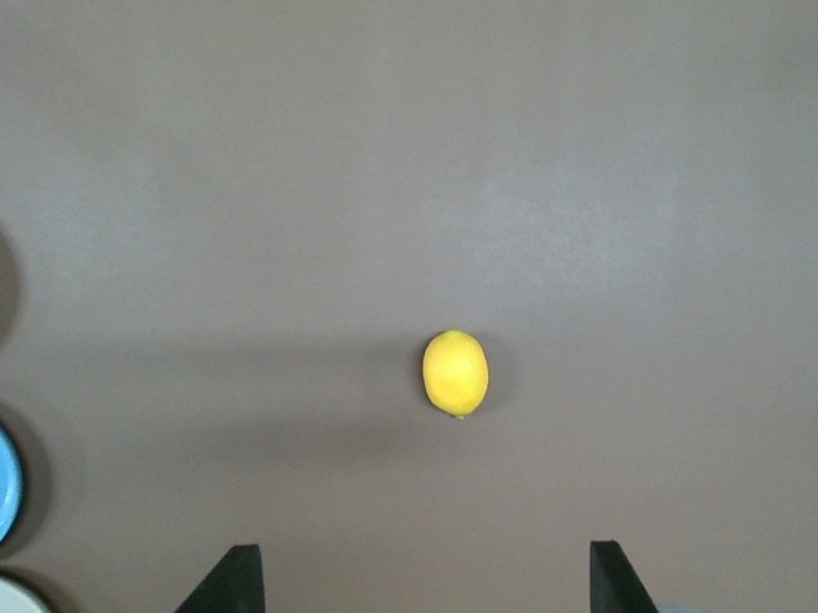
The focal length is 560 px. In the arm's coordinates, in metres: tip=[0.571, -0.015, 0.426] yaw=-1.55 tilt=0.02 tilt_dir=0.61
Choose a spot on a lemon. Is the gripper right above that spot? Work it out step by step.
Lemon: pixel (455, 374)
Spot straight below the gripper: (452, 372)
Offset right in the image ≈ 0.004 m
Offset up in the image ≈ -0.002 m
Image right, in the arm's axes = (cos(yaw), sin(yaw)) = (cos(-1.55), sin(-1.55)) = (0.021, -1.000)
Image up, in the arm's axes = (-sin(yaw), cos(yaw)) = (1.000, 0.021)
Move = offset right × image right + offset up × image up = 0.004 × (0.021, -1.000) + (-0.002) × (1.000, 0.021) = (-0.002, -0.004) m
Goal = tip + move = (0.571, -0.015) + (-0.002, -0.004) = (0.569, -0.019) m
Distance to move = √((-0.002)² + (-0.004)²) = 0.004 m
Lined up (within 0.02 m)? 0.004 < 0.02, so yes
